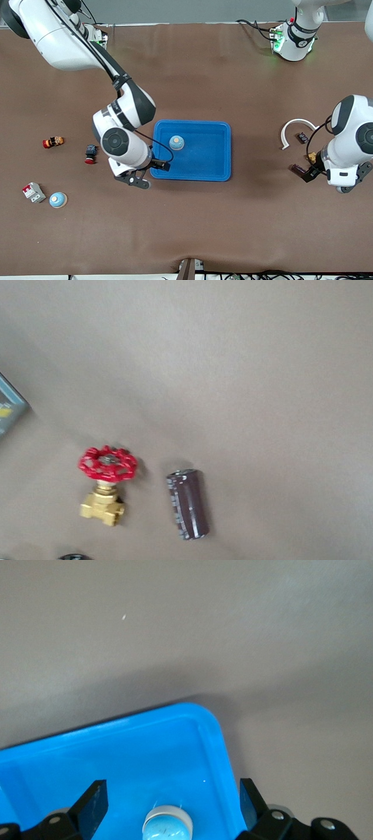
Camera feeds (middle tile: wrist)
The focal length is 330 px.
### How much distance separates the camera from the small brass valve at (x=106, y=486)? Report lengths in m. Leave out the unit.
0.307

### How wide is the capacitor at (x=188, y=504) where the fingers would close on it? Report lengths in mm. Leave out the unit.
28

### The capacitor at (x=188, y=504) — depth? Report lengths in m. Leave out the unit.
0.300

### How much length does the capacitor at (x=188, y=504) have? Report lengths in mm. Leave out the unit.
65

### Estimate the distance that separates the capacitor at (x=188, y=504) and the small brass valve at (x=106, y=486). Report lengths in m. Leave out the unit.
0.079

